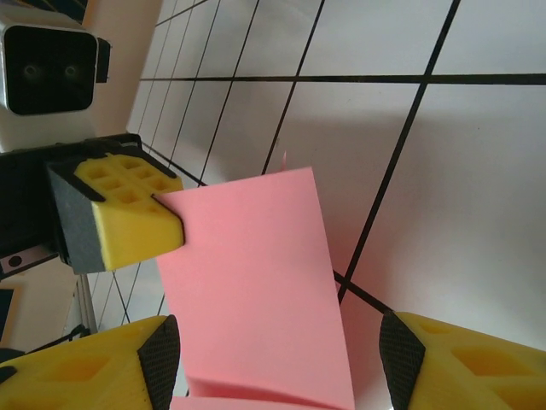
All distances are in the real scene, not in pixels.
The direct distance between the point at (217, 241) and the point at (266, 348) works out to 2 inches.
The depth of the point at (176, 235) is 6 inches.
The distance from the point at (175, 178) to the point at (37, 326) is 30 inches.
